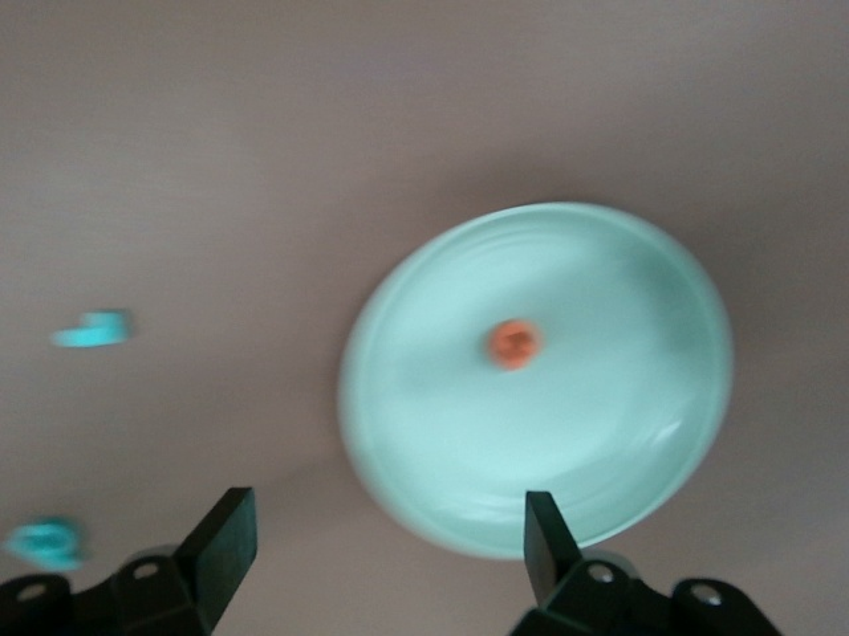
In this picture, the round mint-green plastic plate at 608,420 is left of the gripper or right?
Right.
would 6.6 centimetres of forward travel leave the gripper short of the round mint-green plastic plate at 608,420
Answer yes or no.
Yes.
